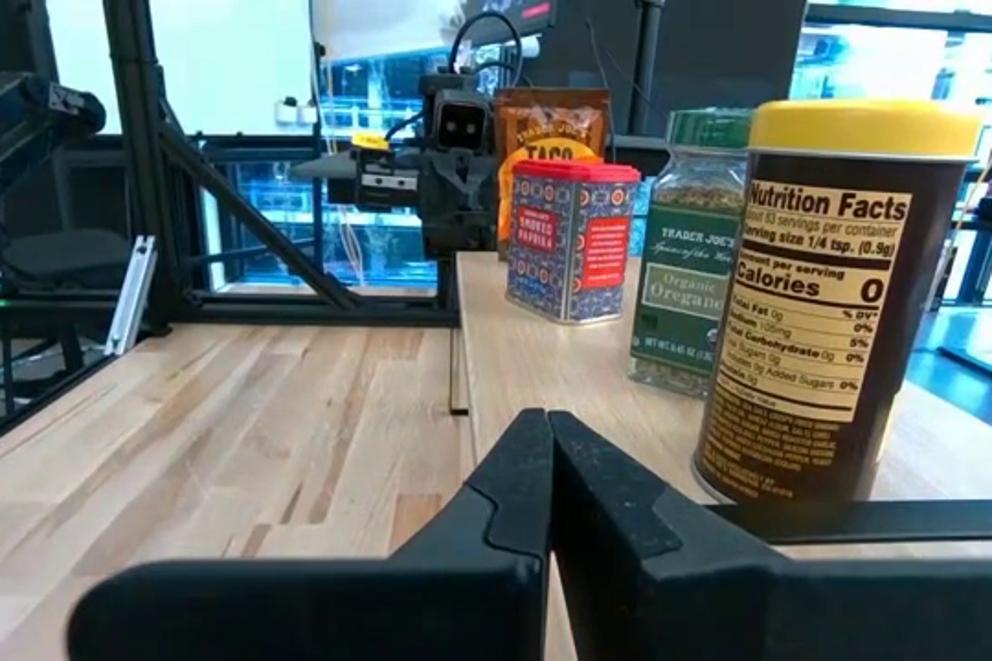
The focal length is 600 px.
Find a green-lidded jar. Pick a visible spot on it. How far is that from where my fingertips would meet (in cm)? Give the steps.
Where the fingertips would meet: pixel (548, 435), depth ≈ 10.9 cm
Green-lidded jar: pixel (695, 208), depth ≈ 22.1 cm
Forward = object depth − fingertip depth = 22.1 − 10.9 = 11.2 cm
Right of the fingertips ≈ 6.6 cm
Down from the fingertips ≈ -6.5 cm
Total distance = √(forward² + right² + down²) = √(11.2² + 6.6² + (-6.5)²) = 14.5 cm
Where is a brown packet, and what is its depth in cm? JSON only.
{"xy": [552, 118], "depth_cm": 39.6}
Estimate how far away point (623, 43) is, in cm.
162.8
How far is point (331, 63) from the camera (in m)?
3.403
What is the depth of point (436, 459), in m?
0.460
